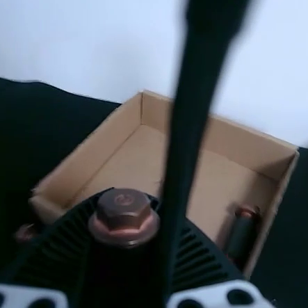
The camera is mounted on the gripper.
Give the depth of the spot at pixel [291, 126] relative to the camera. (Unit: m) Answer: Approximately 0.326 metres.
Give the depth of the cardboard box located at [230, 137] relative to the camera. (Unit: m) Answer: Approximately 0.304 metres.
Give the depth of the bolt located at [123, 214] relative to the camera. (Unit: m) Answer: Approximately 0.093 metres.
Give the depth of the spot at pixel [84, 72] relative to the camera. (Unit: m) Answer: Approximately 0.350 metres.
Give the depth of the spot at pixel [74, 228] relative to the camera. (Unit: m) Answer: Approximately 0.101 metres.
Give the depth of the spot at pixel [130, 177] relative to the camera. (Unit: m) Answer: Approximately 0.305 metres.
